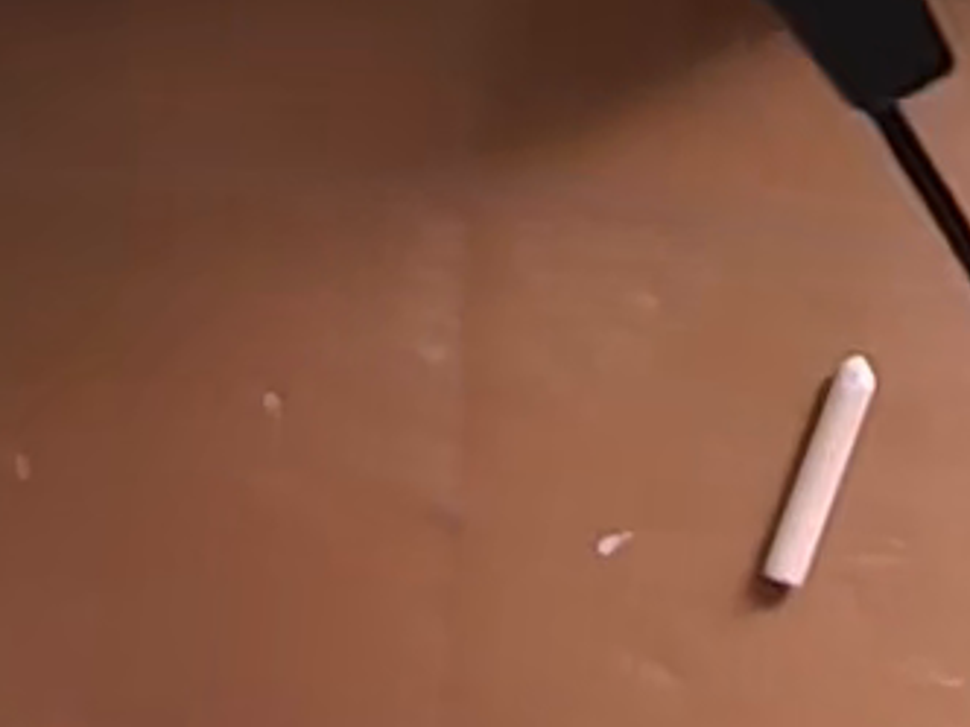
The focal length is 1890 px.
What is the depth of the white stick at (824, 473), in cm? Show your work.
Opposite edges: (864, 355), (775, 591)
Real size ≈ 7.7 cm
Size in pixels = √((864 − 775)² + (591 − 355)²) = 252 px
Distance = focal length × real size ÷ size in pixels = 1890 × 7.7 ÷ 252 = 57.8 cm
